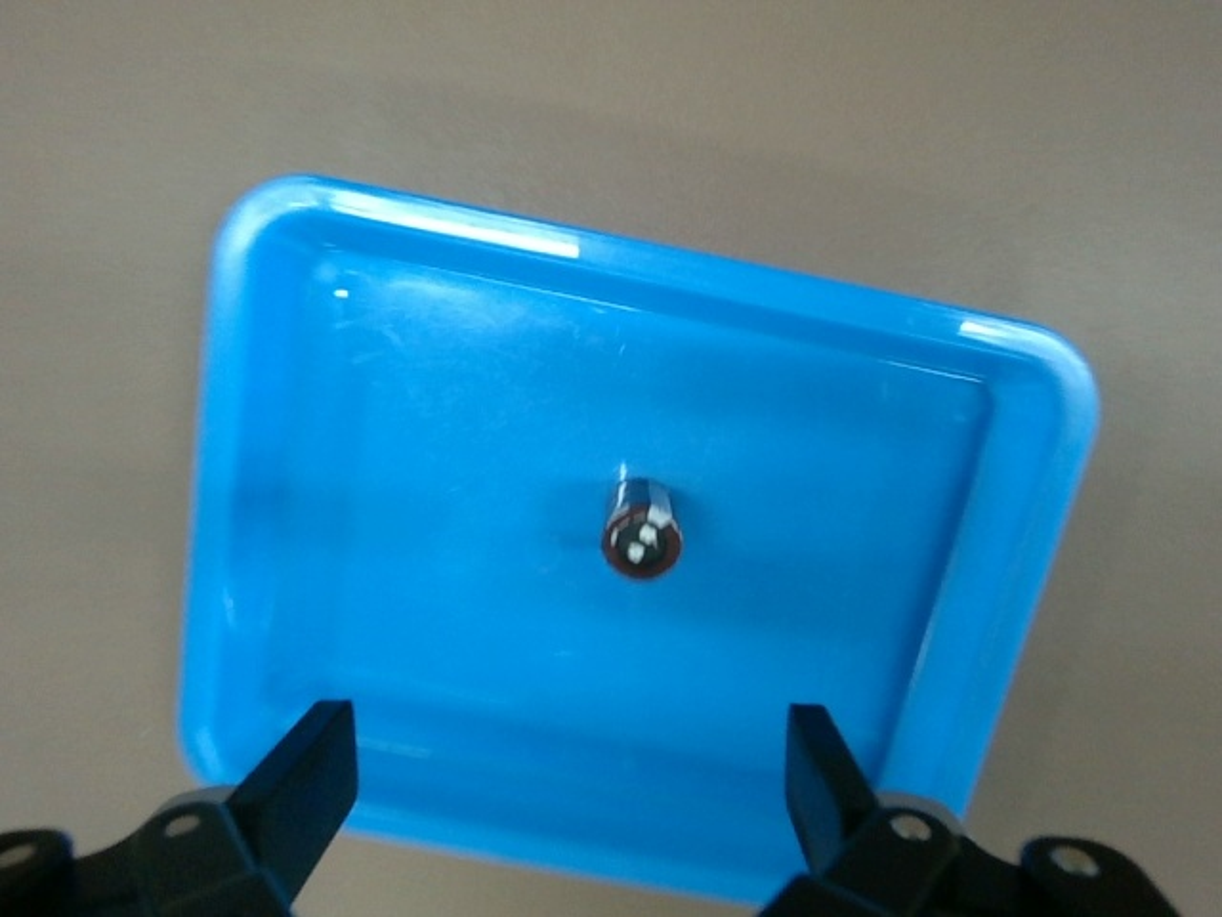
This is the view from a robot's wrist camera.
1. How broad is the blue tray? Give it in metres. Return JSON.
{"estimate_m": 0.332}
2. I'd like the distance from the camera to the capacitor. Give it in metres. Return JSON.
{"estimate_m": 0.271}
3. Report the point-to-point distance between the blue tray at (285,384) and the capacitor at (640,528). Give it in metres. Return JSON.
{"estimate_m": 0.154}
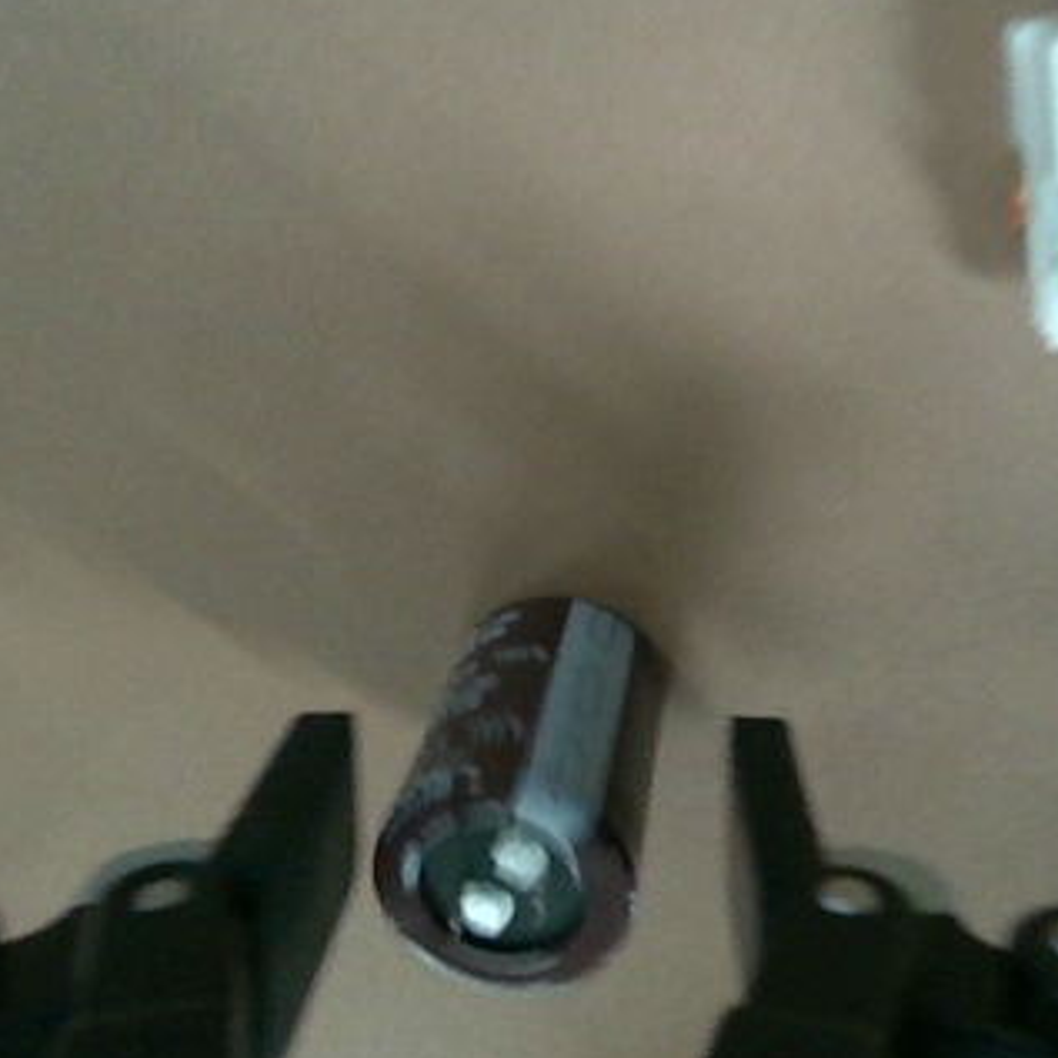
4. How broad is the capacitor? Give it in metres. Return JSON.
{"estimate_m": 0.027}
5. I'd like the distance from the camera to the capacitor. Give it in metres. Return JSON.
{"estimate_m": 0.140}
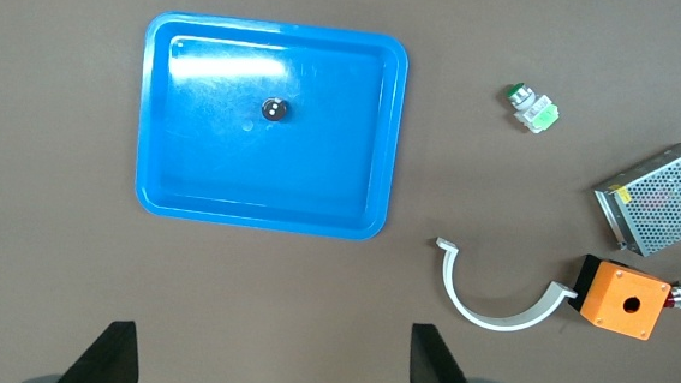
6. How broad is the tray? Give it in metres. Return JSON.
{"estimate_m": 0.334}
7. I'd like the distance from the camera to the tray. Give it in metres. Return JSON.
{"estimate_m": 0.638}
